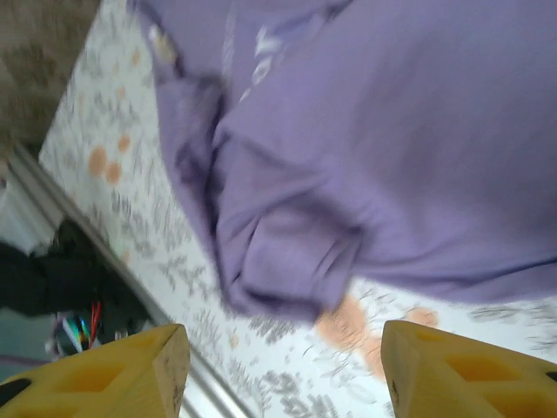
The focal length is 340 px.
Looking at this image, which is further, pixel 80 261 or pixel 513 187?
pixel 80 261

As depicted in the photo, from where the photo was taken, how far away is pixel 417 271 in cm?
22.8

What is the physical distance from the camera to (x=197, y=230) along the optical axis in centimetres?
29.9

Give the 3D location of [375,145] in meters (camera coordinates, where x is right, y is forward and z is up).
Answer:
(0.063, 0.228, 0.042)

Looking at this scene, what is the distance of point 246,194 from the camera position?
282 millimetres

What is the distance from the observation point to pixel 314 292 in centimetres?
25.1

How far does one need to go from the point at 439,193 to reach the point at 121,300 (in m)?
0.328

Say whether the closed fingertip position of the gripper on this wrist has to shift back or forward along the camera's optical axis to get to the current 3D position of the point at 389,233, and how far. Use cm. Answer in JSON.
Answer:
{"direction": "forward", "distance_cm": 14.4}

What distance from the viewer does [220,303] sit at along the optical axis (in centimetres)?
30.9

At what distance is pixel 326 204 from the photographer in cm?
26.4

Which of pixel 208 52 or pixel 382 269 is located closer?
pixel 382 269

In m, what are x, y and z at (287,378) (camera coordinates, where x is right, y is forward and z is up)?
(0.005, 0.269, -0.135)

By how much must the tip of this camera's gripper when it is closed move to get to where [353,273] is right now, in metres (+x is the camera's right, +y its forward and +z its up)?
(0.052, 0.157, -0.012)

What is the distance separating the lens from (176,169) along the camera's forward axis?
291 millimetres

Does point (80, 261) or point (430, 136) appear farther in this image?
point (80, 261)

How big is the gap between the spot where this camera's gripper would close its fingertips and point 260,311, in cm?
18.7

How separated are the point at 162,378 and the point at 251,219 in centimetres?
20.6

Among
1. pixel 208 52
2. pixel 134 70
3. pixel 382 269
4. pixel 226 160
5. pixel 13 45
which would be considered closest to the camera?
pixel 382 269

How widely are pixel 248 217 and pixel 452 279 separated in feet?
0.510

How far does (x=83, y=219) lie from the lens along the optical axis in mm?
433

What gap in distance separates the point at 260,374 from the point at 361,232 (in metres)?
0.147

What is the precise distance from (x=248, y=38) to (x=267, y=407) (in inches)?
12.99

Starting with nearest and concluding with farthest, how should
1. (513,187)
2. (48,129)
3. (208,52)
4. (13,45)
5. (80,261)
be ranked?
(513,187) < (208,52) < (80,261) < (13,45) < (48,129)

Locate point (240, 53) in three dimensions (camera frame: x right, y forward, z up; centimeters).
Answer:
(-3.9, 32.9, 15.1)

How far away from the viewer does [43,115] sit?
0.561m

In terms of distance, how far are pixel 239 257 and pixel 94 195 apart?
257 mm

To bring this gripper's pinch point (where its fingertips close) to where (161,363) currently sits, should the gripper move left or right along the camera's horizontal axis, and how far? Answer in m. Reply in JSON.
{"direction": "left", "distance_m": 0.028}
